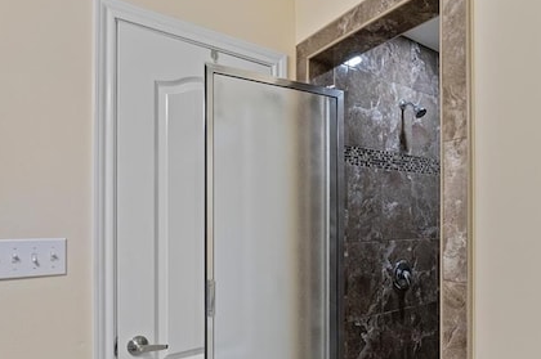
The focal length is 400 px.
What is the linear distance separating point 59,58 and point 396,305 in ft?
6.58

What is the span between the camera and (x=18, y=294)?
135cm

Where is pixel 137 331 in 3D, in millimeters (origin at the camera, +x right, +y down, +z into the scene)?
(-485, 566, 1520)

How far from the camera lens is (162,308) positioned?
61.9 inches

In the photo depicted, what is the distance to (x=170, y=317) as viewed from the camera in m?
1.59

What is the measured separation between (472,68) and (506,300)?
2.09ft

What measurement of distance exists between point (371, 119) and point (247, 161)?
1076mm

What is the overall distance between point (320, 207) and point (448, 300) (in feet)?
1.96

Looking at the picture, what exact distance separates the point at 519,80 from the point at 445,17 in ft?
1.04

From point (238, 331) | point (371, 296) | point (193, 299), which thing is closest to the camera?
point (238, 331)

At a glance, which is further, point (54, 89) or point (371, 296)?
point (371, 296)

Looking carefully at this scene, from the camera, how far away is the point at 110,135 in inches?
59.2

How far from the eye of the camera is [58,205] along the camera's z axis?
142 centimetres

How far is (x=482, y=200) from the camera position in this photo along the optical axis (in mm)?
1018

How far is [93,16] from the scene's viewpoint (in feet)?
4.95

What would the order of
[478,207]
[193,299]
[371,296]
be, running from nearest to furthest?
1. [478,207]
2. [193,299]
3. [371,296]

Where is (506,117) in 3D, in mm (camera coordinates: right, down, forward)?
(621, -162, 975)

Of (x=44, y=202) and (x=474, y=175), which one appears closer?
(x=474, y=175)

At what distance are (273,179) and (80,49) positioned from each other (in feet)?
2.65

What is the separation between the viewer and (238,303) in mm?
1350

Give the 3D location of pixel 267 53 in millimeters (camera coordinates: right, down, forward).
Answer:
(-5, -586, 1880)

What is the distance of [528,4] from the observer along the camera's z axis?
3.11ft

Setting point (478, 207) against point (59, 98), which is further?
point (59, 98)
